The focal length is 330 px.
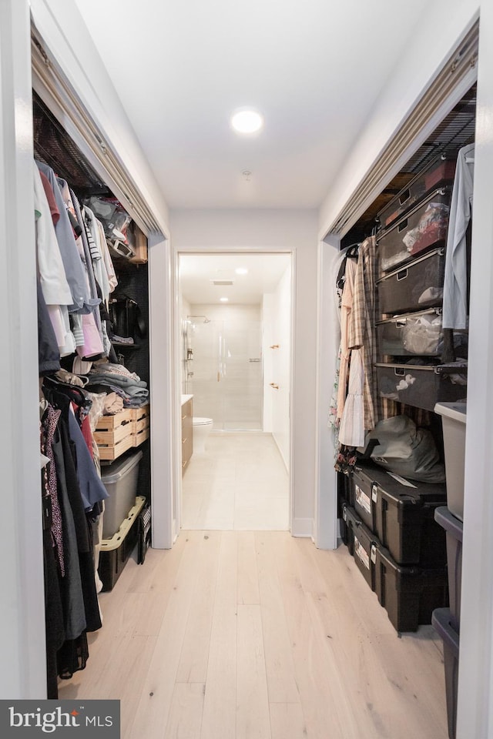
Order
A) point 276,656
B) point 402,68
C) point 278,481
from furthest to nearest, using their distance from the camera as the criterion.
point 278,481 → point 276,656 → point 402,68

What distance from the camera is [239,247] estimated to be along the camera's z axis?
2.37m

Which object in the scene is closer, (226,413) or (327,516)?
(327,516)

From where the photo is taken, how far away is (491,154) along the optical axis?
746 millimetres

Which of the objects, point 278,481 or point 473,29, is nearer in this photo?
point 473,29

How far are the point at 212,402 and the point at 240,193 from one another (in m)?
4.29

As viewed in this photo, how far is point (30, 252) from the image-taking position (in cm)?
77

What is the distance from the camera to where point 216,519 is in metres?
2.67

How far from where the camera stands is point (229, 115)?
1449mm

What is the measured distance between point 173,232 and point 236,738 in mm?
2583

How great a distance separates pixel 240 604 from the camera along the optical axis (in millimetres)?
1761

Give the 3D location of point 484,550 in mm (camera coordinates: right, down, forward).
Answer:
(551, 419, 775)

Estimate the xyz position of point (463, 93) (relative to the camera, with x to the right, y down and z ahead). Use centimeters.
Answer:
(65, -82, 100)

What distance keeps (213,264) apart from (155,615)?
10.5 feet

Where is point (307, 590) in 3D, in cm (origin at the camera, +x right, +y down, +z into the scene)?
(34, 124, 187)

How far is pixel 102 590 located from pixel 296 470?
1.39 metres

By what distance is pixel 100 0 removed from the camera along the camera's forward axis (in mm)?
999

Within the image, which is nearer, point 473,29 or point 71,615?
point 473,29

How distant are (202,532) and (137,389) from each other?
1.20 metres

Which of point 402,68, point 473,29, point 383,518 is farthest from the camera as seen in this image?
point 383,518

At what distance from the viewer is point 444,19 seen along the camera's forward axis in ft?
3.05

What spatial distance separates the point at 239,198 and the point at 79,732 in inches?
100.0

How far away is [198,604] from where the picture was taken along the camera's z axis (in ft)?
5.77
